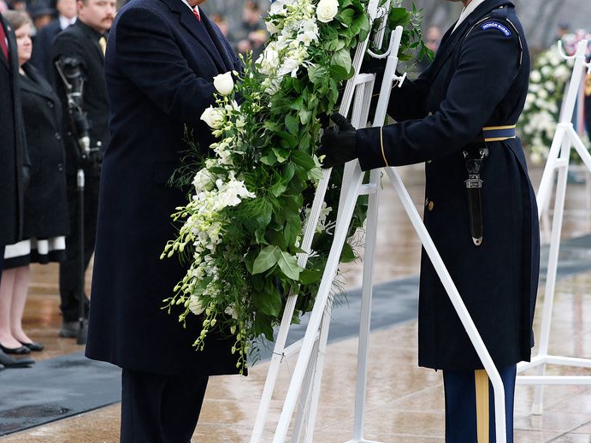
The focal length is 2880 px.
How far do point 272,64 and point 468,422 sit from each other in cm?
168

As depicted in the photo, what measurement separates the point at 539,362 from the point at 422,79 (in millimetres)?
3049

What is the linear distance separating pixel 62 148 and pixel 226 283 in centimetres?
745

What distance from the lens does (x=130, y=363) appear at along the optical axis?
943cm

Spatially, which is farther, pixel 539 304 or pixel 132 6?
pixel 539 304

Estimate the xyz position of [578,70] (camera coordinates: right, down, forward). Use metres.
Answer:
(1.21, -0.65, 12.28)

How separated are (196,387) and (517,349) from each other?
1119mm

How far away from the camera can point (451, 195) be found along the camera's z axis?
9723 mm

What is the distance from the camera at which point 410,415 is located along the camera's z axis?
12915mm

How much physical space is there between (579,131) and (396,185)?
21568mm

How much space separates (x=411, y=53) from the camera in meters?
9.83

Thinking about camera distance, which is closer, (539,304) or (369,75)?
(369,75)

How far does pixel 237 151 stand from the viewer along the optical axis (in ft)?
29.2

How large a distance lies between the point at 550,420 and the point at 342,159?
4.01 meters

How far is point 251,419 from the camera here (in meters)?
12.8

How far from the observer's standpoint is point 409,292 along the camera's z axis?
67.7 ft

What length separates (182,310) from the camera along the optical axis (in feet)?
31.3

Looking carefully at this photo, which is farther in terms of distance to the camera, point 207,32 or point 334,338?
point 334,338

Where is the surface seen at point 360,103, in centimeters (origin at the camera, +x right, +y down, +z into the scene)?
(21, -39, 947)

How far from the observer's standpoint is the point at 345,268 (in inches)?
897

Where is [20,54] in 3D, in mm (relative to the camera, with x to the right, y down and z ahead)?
(-1526, -929, 15992)
